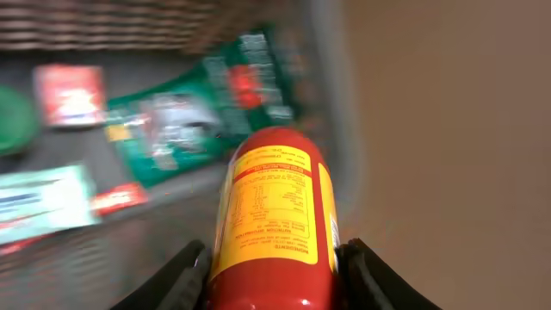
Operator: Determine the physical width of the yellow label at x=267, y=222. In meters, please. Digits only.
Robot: 0.031
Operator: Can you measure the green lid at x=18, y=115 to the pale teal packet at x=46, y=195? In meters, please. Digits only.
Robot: 0.100
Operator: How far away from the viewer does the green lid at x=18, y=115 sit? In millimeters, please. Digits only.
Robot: 268
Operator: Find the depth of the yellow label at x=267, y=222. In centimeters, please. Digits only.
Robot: 7.9
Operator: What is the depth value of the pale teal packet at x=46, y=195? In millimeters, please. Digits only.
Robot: 320
